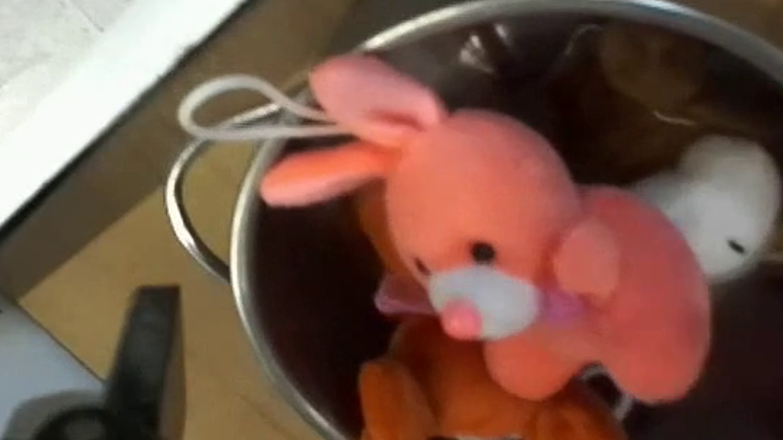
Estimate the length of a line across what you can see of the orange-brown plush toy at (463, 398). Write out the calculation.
Physical size: about 5.3 cm
Endpoints: (359, 389), (609, 411)
Size in the image = sqrt((609 - 359)^2 + (411 - 389)^2) = 251 px
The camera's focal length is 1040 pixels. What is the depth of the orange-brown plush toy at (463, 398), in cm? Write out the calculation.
Depth = focal length * physical size / size in the image = 1040 * 5.3 / 251 = 22.0 cm
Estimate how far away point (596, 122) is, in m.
0.225
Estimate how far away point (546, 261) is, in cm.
18.6
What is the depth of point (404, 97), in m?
0.194
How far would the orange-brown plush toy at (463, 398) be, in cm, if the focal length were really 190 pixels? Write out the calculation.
Depth = focal length * physical size / size in the image = 190 * 5.3 / 251 = 4.0 cm
